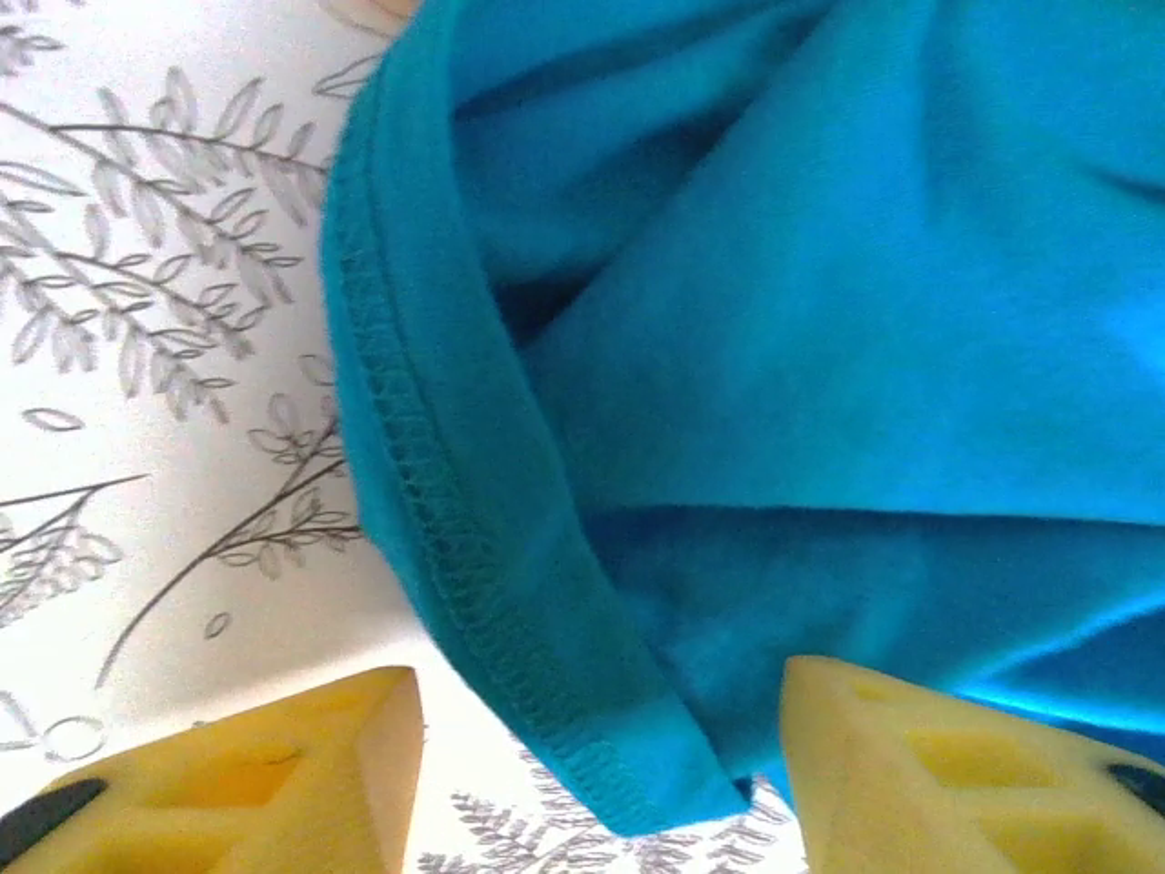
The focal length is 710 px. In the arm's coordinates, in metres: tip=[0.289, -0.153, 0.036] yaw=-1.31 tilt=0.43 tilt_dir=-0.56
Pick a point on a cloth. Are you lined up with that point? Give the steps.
Cloth: pixel (747, 319)
Spot straight below the gripper: (595, 687)
Error right in the picture ≈ 0.026 m
Error up in the picture ≈ 0.049 m
Picture right, in the arm's axes = (cos(yaw), sin(yaw)) = (cos(-1.31), sin(-1.31)) = (0.258, -0.966)
Picture up, in the arm's axes = (-sin(yaw), cos(yaw)) = (0.966, 0.258)
Move = error right × picture right + error up × picture up = 0.026 × (0.258, -0.966) + 0.049 × (0.966, 0.258) = (0.054, -0.012) m
Target = tip + move = (0.289, -0.153) + (0.054, -0.012) = (0.343, -0.165) m
Distance to move = √(0.054² + (-0.012)²) = 0.055 m
Lined up (within 0.02 m)? 0.055 ≥ 0.02, so no
